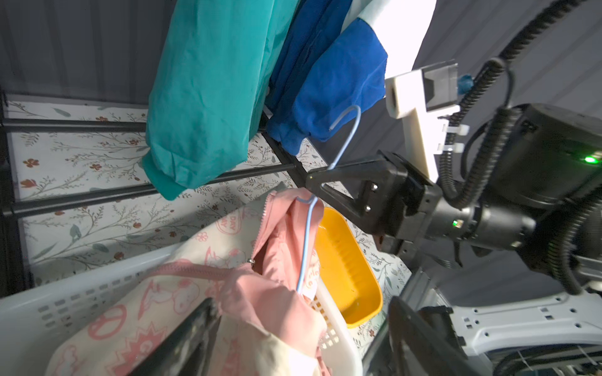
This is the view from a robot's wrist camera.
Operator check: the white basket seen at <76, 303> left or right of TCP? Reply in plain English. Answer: With respect to the fingers, the white basket is located on the left.
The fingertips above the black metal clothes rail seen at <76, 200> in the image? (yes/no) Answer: No.
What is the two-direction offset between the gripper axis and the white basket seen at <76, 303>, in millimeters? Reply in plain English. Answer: To center the white basket seen at <76, 303> on the tool axis, the gripper moves 225 mm to the left and 103 mm down.
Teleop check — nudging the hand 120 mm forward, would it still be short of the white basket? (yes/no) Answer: No.
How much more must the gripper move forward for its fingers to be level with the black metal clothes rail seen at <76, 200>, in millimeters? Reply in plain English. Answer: To be level with the black metal clothes rail seen at <76, 200>, the gripper must still advance 206 mm.
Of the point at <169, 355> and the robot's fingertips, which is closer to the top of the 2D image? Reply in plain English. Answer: The robot's fingertips are nearer the top of the 2D image than the point at <169, 355>.
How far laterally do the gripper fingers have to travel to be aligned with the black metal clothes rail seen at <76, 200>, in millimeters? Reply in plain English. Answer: The lateral shift required before the jaws line up with the black metal clothes rail seen at <76, 200> is 329 mm to the left.
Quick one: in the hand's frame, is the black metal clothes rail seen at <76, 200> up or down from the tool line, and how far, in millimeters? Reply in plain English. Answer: The TCP, moving up or down in the end effector's frame to center on the black metal clothes rail seen at <76, 200>, needs to go 67 mm down.
